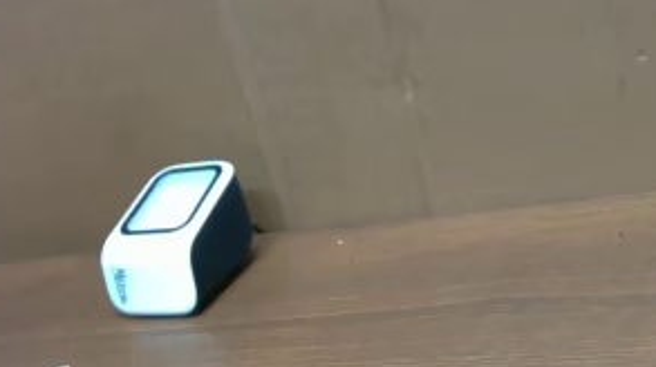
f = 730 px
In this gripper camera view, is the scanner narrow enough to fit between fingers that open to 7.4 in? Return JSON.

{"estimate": true}

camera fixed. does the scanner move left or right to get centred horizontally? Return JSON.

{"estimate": "right"}

